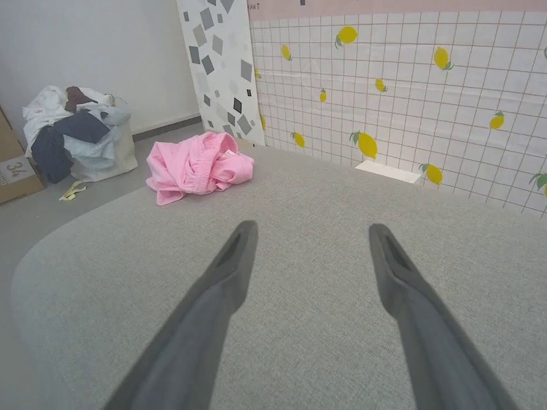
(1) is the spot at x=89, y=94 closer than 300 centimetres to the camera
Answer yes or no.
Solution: yes
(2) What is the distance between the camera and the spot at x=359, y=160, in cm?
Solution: Approximately 108.1 centimetres.
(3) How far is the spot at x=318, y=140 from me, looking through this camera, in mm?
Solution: I'd estimate 1188 millimetres.
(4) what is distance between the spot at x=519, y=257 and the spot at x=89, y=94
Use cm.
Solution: Close to 173.6 centimetres.
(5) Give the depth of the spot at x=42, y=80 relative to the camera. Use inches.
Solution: 60.8 inches, roughly.
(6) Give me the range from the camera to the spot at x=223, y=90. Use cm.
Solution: I'd estimate 149.9 centimetres.
